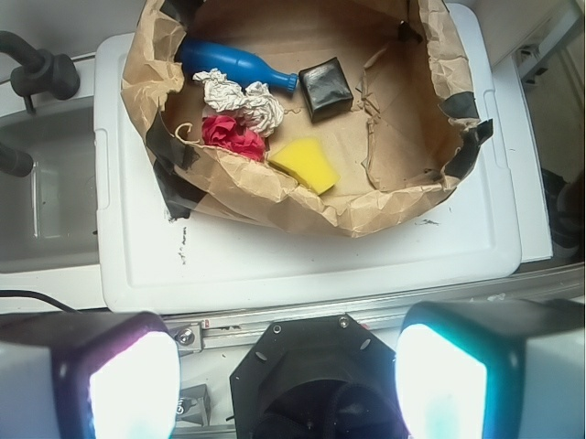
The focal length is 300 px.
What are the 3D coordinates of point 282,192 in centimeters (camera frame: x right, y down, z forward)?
(0.3, -2.1, 20.2)

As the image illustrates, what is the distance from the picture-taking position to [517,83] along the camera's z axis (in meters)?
0.302

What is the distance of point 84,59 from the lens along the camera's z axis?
328mm

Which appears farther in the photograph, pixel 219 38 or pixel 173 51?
pixel 219 38

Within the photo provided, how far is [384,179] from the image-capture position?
0.298m

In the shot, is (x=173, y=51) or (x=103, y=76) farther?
(x=103, y=76)

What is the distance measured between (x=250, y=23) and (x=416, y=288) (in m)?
0.321

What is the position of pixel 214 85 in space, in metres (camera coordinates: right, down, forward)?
(-0.054, -0.117, 0.252)

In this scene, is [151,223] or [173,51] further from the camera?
[151,223]

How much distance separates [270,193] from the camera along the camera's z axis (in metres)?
0.203

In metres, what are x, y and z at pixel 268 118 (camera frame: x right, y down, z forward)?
(-0.009, -0.095, 0.270)

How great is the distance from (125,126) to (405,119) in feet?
0.958

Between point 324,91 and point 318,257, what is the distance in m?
0.164

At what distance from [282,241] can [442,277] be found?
167 millimetres

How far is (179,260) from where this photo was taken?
0.307 m

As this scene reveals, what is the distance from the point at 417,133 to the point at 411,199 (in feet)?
0.394

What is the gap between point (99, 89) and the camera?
0.318m

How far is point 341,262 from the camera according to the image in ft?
0.995

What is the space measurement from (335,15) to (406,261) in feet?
0.866

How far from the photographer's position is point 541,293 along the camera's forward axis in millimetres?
303

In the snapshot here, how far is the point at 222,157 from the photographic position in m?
0.199
